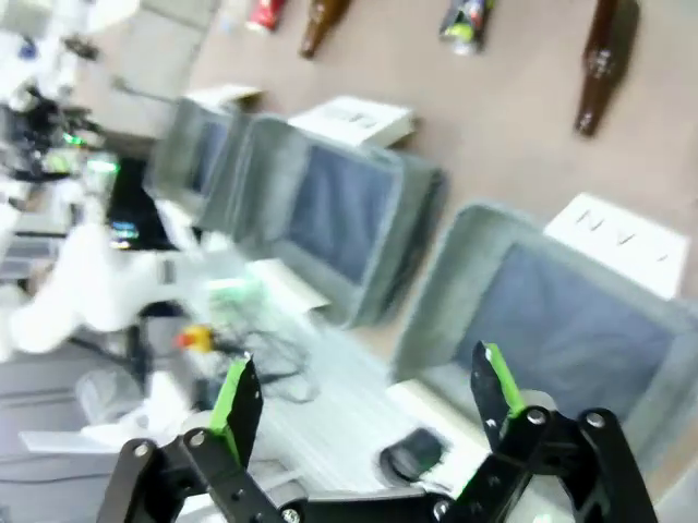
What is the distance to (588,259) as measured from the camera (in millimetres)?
355

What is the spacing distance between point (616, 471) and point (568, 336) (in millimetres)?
354

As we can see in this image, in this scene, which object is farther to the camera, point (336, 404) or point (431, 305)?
point (336, 404)

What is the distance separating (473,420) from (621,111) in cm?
37.9

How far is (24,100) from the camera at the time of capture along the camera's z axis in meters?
0.431

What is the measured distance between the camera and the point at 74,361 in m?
3.045

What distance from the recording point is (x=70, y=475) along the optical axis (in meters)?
1.888

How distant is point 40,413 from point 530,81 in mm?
3602

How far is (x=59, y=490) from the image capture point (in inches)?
69.15

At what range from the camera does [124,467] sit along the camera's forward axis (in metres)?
0.082

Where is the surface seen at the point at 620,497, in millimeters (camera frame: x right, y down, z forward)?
(60, 50, 62)

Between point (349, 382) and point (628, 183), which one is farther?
point (349, 382)

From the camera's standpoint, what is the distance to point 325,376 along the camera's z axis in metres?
0.803

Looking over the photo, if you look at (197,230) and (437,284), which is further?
(197,230)

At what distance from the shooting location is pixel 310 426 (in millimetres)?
836

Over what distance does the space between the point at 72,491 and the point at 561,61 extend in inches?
117.73

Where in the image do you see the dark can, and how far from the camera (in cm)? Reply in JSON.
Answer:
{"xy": [464, 23], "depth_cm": 40.8}

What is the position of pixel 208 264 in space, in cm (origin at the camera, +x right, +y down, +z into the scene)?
(-33.0, -1.0, 90.3)

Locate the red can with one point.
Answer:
[265,12]
